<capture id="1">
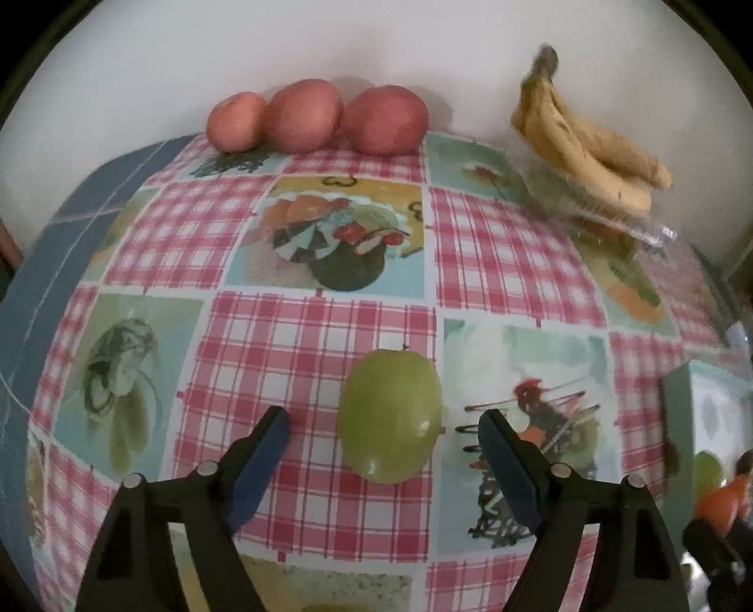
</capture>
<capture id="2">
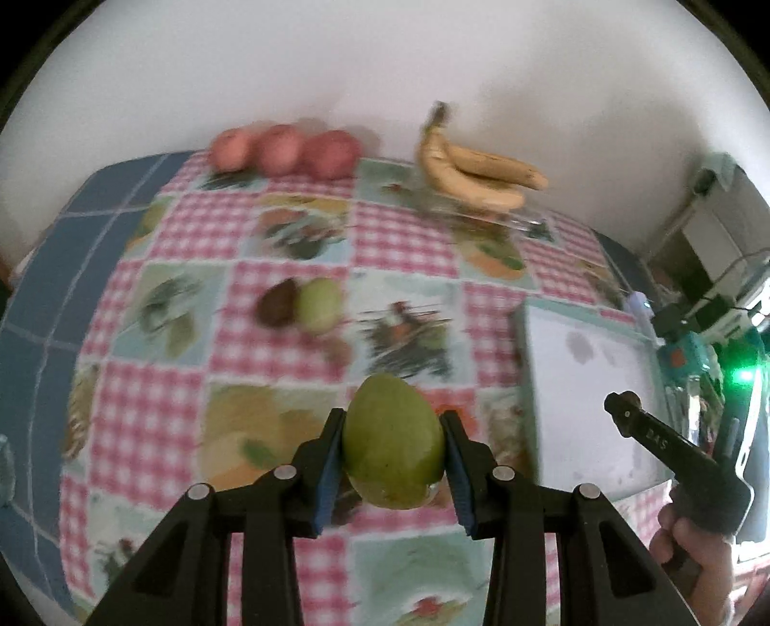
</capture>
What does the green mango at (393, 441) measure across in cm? 3.4 cm.
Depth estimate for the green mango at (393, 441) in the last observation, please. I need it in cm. 8.9 cm.
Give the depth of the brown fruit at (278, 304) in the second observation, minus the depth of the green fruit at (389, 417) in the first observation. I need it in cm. 14.8 cm.
